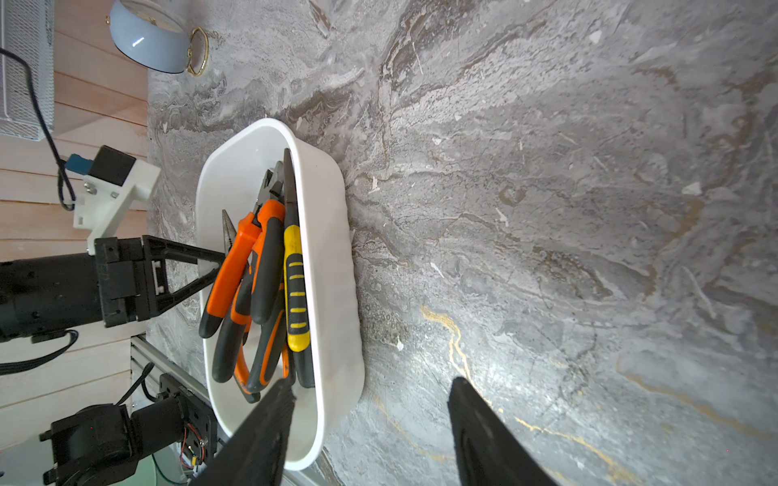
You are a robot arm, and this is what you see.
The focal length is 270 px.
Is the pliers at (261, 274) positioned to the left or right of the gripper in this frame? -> Left
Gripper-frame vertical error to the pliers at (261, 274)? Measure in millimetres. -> 22 millimetres down
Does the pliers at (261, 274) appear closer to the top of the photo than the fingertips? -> Yes
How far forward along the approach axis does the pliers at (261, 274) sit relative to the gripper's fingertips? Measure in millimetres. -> 104 millimetres
